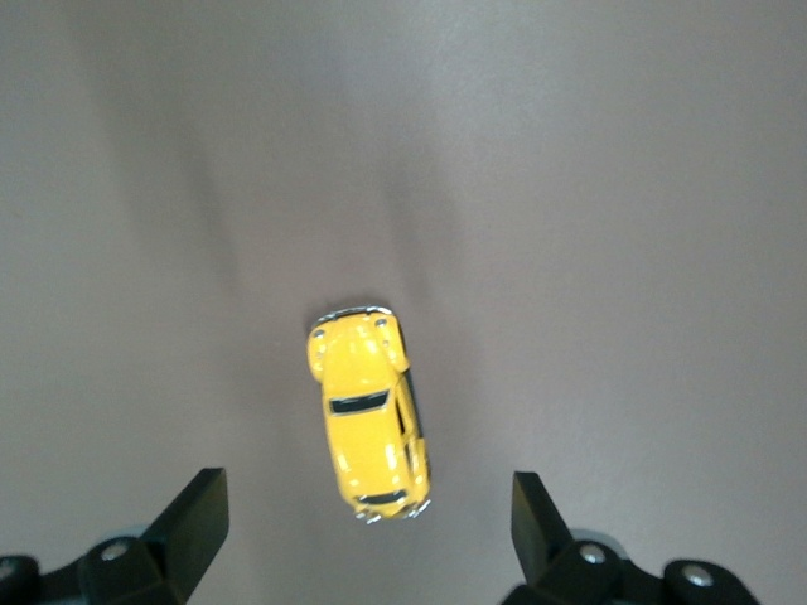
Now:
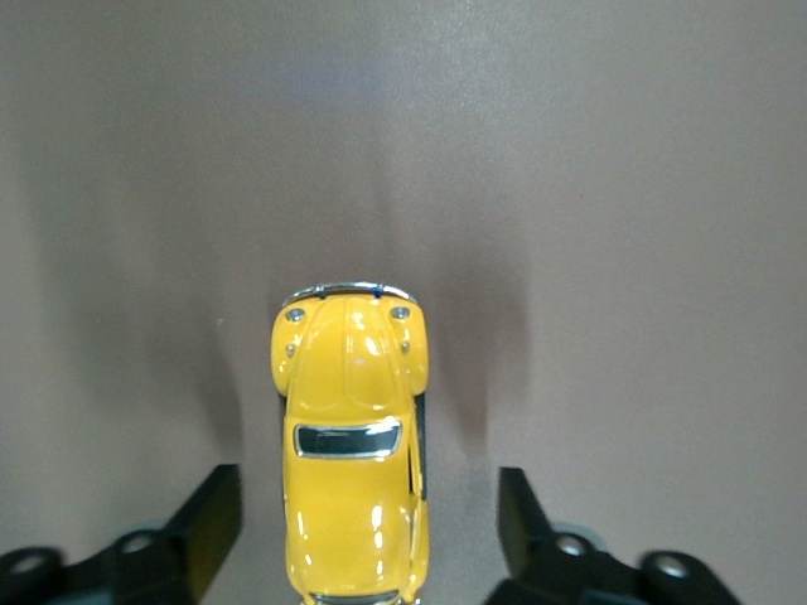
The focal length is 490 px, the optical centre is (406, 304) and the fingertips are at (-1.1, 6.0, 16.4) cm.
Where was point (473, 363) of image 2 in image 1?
[437, 346]
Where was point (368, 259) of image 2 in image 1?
[360, 290]
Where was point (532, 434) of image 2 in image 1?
[482, 385]
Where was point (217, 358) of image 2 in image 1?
[274, 365]
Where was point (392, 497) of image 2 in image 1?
[390, 433]
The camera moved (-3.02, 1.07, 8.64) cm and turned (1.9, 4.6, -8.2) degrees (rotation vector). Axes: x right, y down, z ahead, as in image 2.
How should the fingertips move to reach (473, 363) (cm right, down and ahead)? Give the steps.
Same point in image 1: (437, 346)
Lens distortion: small
With the camera's turn undone = (437, 346) rotated by (-1.9, -4.6, 8.2) degrees = (390, 363)
Disparity in x = 390 − 473 = -83 px
Pixels from centre = 390 − 406 = -16 px
Depth = (focal length × move right − pixels from centre × move ahead) ÷ disparity = (490 × (-3.02) − (-16) × 8.64) ÷ (-83) = (-1479.8 − (-138.24)) ÷ (-83) = -1341.56 ÷ (-83) = 16.2 cm
Right of the camera = (x − centre x) × depth ÷ focal length = (473 − 406) × 16.2 ÷ 490 = 2.2 cm
Down from the camera = (y − centre y) × depth ÷ focal length = (363 − 304) × 16.2 ÷ 490 = 2.0 cm
From the fingertips = (right, down, depth) − fingertips = (2.2, 2.0, 16.2) − (-1.1, 6.0, 16.4) = (3.3, -4.0, -0.2) cm
If I closed now, would that point be between the fingertips? no
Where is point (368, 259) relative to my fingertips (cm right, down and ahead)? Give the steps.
Same point in image 1: (360, 290)
Lens distortion: small
With the camera's turn undone = (360, 290) rotated by (-1.9, -4.6, 8.2) degrees = (321, 297)
Disparity in x = 321 − 368 = -47 px
Pixels from centre = 321 − 406 = -85 px
Depth = (focal length × move right − pixels from centre × move ahead) ÷ disparity = (490 × (-3.02) − (-85) × 8.64) ÷ (-47) = (-1479.8 − (-734.4)) ÷ (-47) = -745.4 ÷ (-47) = 15.9 cm
Right of the camera = (x − centre x) × depth ÷ focal length = (368 − 406) × 15.9 ÷ 490 = -1.2 cm
Down from the camera = (y − centre y) × depth ÷ focal length = (259 − 304) × 15.9 ÷ 490 = -1.5 cm
From the fingertips = (right, down, depth) − fingertips = (-1.2, -1.5, 15.9) − (-1.1, 6.0, 16.4) = (-0.1, -7.5, -0.5) cm
If I closed now, would that point be between the fingertips? no
